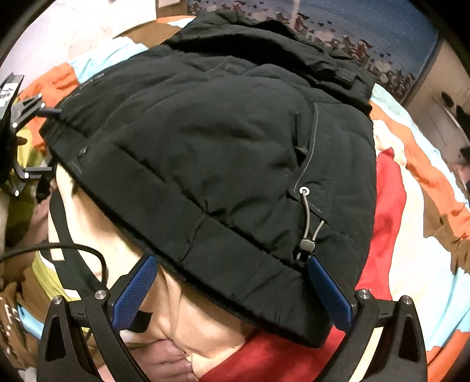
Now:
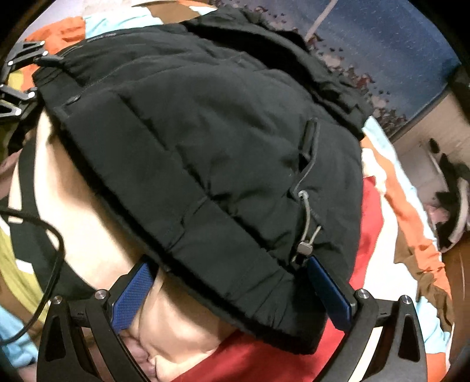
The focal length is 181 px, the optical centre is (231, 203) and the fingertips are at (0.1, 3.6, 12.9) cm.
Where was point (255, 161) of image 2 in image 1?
[247, 171]
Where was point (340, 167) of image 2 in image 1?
[344, 150]
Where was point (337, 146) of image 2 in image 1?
[341, 127]
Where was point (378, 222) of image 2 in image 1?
[400, 196]
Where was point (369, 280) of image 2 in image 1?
[396, 261]
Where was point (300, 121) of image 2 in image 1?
[290, 117]
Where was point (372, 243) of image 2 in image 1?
[395, 221]
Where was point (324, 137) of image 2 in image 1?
[323, 123]
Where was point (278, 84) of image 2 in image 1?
[265, 82]
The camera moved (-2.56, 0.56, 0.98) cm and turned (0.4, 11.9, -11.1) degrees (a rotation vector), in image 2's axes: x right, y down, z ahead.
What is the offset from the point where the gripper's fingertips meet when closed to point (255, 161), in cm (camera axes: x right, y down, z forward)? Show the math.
In image 1: (247, 171)
Lens distortion: small
With the camera's turn undone = (247, 171) rotated by (-0.4, -11.9, 11.1) degrees = (215, 172)
Disparity in x = 215 - 255 = -40 px
Pixels from centre = 215 - 231 = -16 px
Depth = (focal length * move right - pixels from centre * move ahead) / disparity = (181 * (-2.56) - (-16) * 0.98) / (-40) = (-463.36 - (-15.68)) / (-40) = -447.68 / (-40) = 11.2 cm
Right of the camera = (x - centre x) * depth / focal length = (255 - 231) * 11.2 / 181 = 1.5 cm
Down from the camera = (y - centre y) * depth / focal length = (161 - 203) * 11.2 / 181 = -2.6 cm
From the fingertips = (right, down, depth) - fingertips = (1.5, -2.6, 11.2) - (0.1, 3.6, 12.9) = (1.4, -6.2, -1.7) cm
Between the fingers? no
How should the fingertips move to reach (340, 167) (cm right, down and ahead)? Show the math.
In image 1: (344, 150)
Lens distortion: too large to triangulate
Depth by eye: about 16.6 cm
Right of the camera: about 11.6 cm
Down from the camera: about -4.0 cm
From the fingertips = (right, down, depth) - fingertips = (11.6, -4.0, 16.6) - (0.1, 3.6, 12.9) = (11.5, -7.6, 3.7) cm
Between the fingers? no
